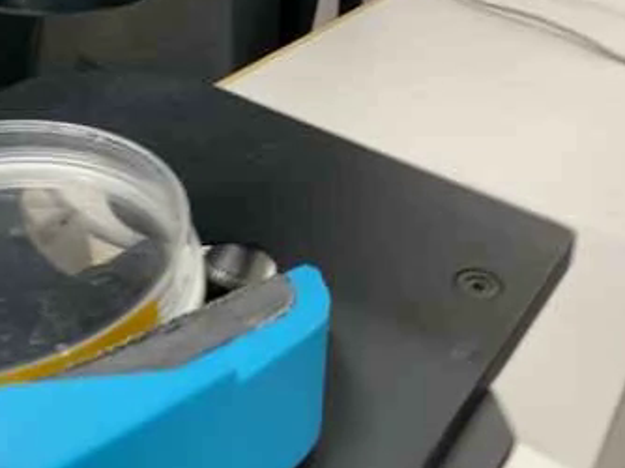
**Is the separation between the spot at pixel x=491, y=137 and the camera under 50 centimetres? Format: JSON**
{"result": false}

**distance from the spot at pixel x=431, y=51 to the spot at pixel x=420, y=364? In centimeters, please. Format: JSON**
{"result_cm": 64.1}

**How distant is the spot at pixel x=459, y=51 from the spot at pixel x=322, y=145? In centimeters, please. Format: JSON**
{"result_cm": 56.8}

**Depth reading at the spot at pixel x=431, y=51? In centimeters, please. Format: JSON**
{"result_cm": 79.5}

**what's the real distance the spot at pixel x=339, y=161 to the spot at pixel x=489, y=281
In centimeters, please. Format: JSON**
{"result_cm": 6.4}

